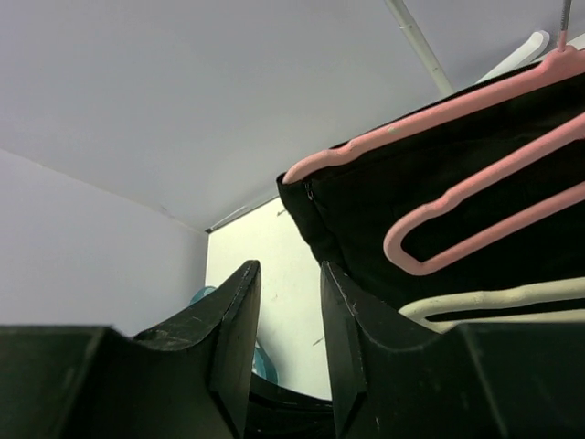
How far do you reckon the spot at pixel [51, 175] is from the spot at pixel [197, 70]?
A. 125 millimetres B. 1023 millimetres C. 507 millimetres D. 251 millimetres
C.
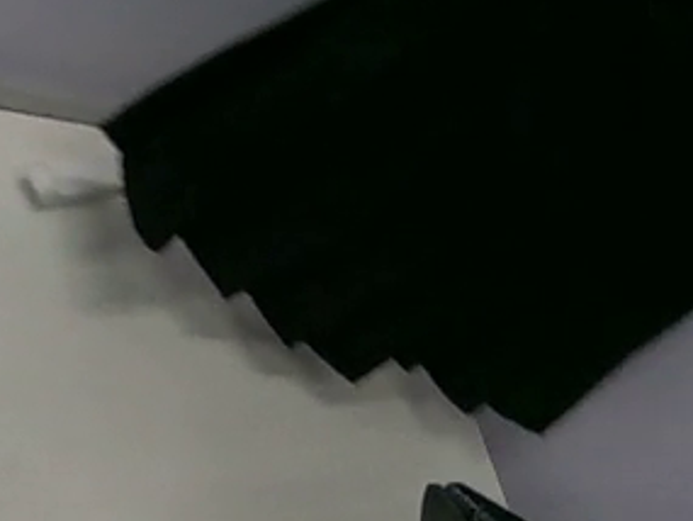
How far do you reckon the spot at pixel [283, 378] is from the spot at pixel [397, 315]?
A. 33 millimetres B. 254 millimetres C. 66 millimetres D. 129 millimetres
D.
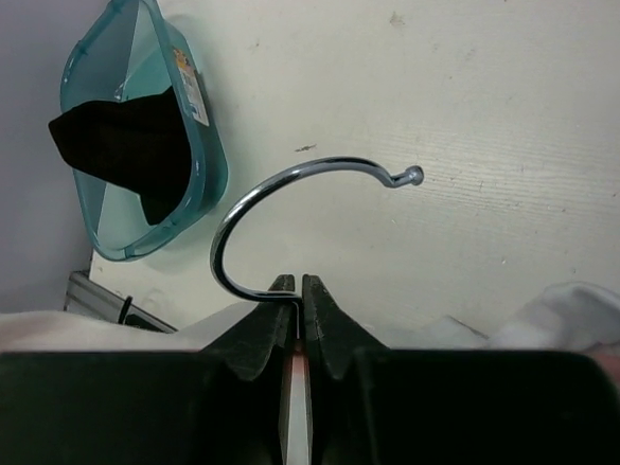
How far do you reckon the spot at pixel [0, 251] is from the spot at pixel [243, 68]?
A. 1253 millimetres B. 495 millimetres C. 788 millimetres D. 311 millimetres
B.
